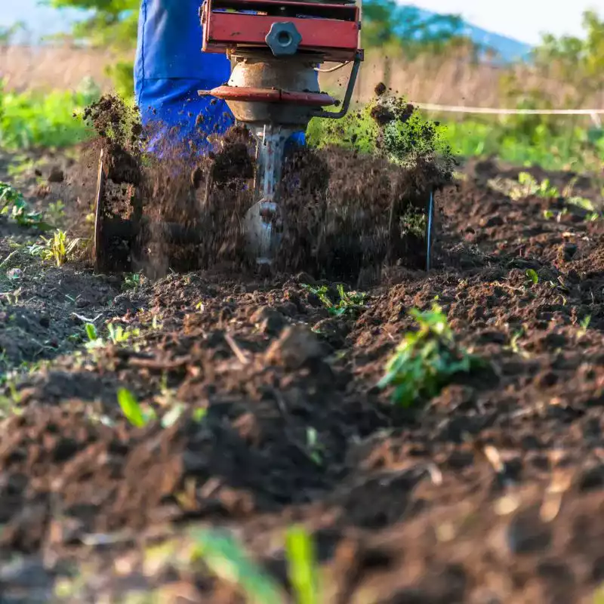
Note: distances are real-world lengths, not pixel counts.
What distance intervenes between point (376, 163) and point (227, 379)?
237 cm

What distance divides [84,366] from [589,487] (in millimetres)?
1695

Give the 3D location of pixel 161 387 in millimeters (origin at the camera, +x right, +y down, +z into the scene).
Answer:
(-389, 237, 2785)

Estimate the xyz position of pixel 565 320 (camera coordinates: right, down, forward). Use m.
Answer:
(0.93, 0.07, 3.55)

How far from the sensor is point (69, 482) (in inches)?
82.6

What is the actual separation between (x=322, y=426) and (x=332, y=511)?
584mm

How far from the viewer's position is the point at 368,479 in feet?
6.81

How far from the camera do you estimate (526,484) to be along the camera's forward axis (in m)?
2.02

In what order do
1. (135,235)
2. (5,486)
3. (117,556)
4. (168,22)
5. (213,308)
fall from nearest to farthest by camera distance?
(117,556)
(5,486)
(213,308)
(135,235)
(168,22)

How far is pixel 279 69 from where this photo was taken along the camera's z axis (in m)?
4.36

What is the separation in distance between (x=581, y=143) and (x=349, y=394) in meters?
9.95

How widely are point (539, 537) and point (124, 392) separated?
44.0 inches

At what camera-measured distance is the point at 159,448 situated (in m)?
2.12

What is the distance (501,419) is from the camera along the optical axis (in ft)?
7.99

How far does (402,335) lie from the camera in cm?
326

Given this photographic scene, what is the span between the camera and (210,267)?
14.9ft

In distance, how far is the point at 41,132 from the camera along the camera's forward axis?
1079cm

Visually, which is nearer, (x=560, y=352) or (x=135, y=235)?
(x=560, y=352)

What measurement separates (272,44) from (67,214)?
2.70 m

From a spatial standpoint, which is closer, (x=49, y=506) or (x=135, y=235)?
(x=49, y=506)

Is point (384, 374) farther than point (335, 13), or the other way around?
point (335, 13)

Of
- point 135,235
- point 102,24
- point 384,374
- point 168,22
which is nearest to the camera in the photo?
point 384,374

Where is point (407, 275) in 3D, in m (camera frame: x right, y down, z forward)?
(0.45, -0.11, 4.36)
